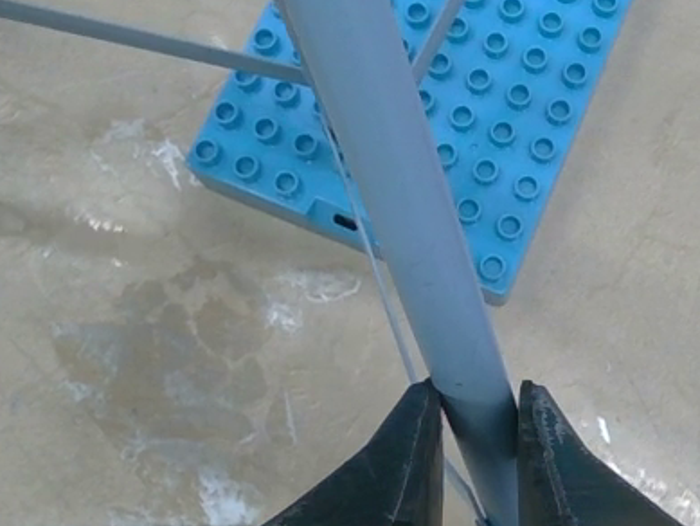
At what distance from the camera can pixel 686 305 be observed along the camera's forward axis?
0.899ft

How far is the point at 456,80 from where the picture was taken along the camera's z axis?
0.956ft

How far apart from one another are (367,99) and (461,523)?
198 millimetres

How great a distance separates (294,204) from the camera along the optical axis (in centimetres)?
28.8

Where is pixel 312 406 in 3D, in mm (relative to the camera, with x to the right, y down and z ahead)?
(-13, 52, 288)

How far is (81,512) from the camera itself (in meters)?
0.291

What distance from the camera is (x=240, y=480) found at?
0.285 metres

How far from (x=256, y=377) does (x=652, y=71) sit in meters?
0.194

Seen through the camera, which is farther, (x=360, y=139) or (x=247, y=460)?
(x=247, y=460)

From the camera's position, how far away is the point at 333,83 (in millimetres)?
110

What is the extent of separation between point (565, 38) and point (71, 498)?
0.245m

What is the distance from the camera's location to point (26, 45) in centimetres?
34.4

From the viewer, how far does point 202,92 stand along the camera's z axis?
0.327m

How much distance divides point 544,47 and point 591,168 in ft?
0.159

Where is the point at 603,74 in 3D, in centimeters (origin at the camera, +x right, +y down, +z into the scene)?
(10.1, -7.5, 30.3)

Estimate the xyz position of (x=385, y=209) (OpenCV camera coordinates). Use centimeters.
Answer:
(0.6, -0.8, 11.9)

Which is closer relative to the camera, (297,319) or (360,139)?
(360,139)

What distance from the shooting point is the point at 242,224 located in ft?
1.017

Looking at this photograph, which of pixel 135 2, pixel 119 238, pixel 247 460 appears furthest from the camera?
pixel 135 2

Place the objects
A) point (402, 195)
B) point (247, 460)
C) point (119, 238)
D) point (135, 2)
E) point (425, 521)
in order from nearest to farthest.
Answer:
point (425, 521) → point (402, 195) → point (247, 460) → point (119, 238) → point (135, 2)

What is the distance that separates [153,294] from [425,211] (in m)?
0.207

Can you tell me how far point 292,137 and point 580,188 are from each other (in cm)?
10.9
